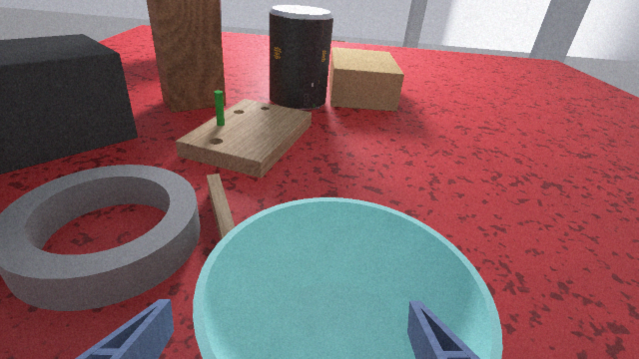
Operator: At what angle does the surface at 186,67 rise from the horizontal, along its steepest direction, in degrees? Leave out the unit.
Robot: 90
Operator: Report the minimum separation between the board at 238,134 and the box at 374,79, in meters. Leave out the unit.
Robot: 0.067
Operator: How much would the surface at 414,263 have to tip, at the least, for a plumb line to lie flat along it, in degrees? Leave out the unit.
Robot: 36
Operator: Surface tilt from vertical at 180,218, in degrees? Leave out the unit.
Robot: 90
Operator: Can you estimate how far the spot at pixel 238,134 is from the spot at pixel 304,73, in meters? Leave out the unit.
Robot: 0.122
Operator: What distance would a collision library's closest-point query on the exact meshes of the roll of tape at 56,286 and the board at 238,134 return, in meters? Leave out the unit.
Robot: 0.053
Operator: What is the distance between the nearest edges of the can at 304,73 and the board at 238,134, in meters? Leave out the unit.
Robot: 0.025
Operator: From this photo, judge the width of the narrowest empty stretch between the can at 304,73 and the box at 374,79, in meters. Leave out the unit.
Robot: 0.006
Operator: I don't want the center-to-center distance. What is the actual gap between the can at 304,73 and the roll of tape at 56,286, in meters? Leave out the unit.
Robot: 0.202
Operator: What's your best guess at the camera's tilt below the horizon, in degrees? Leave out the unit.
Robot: 33
